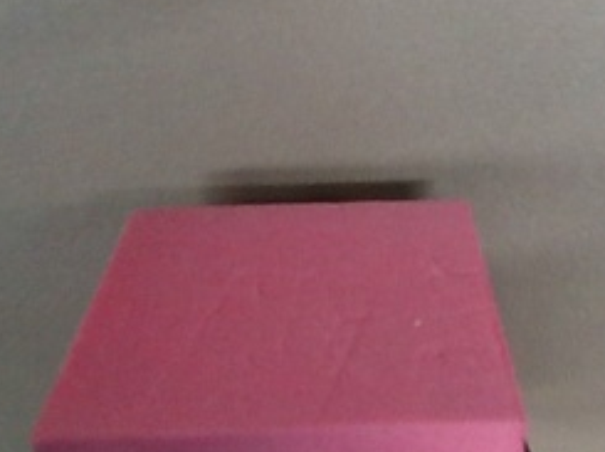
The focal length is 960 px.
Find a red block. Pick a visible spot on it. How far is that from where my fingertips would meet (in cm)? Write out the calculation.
Where the fingertips would meet: at (298, 440), depth ≈ 16.4 cm
Red block: at (282, 433), depth ≈ 11.1 cm
Ahead = object depth - fingertip depth = 11.1 - 16.4 = -5.3 cm
Right of the fingertips ≈ 0.2 cm
Down from the fingertips ≈ -2.0 cm
Total distance = √(ahead² + right² + down²) = √((-5.3)² + 0.2² + (-2.0)²) = 5.7 cm
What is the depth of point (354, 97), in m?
0.176
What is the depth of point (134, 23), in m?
0.171
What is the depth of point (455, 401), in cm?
11.6
